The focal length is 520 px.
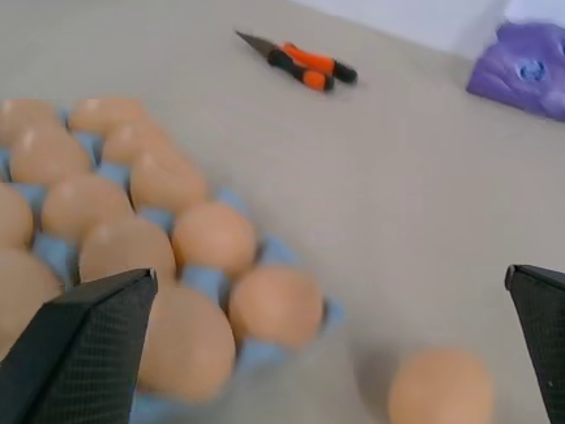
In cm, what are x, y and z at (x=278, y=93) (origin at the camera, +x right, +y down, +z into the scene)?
(-0.3, -10.7, 47.7)

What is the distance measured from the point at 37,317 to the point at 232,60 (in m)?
0.483

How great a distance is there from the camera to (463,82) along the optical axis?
579 millimetres

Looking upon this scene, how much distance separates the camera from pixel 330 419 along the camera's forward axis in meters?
0.194

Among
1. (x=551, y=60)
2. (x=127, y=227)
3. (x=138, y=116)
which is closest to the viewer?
(x=127, y=227)

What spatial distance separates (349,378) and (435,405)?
0.152ft

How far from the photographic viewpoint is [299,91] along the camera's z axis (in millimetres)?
487

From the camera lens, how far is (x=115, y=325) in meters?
0.082

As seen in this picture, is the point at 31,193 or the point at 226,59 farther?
the point at 226,59

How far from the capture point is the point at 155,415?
6.71 inches

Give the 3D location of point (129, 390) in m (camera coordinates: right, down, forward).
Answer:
(-0.026, 0.031, 0.087)

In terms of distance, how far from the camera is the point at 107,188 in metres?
0.241

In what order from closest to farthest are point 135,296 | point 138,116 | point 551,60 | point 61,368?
point 61,368, point 135,296, point 138,116, point 551,60

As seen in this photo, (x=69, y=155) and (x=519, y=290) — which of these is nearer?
(x=519, y=290)

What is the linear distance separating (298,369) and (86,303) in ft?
0.504

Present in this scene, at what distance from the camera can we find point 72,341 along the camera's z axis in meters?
0.068

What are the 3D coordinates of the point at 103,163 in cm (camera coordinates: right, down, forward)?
(-9.3, -2.5, 27.7)

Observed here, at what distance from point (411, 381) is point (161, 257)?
10.8cm

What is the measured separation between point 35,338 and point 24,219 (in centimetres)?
16.5

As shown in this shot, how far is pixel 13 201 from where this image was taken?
0.218 meters

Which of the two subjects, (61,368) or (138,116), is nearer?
(61,368)

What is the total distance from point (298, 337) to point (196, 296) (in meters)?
0.042

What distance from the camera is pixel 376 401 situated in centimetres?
20.1
